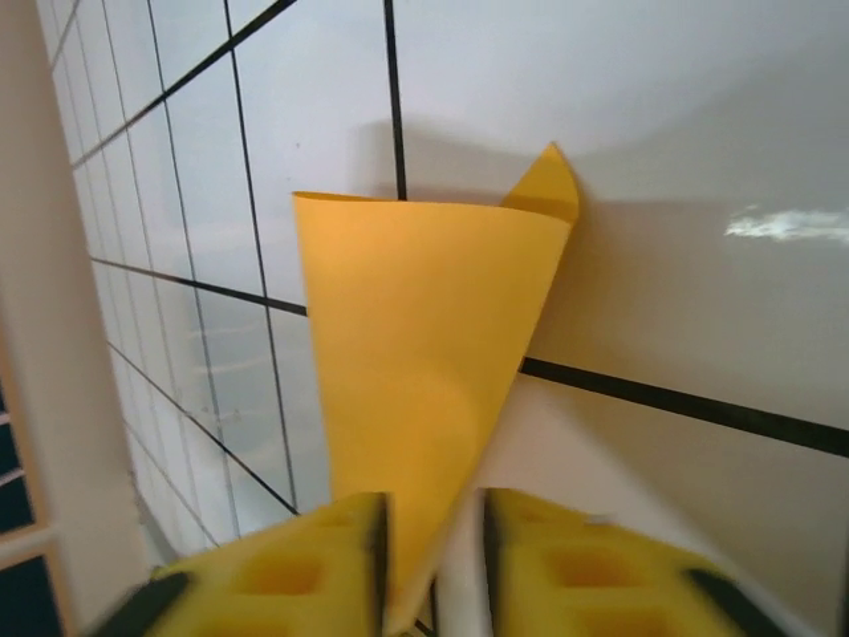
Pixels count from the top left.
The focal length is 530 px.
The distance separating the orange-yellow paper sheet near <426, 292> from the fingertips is 5cm.
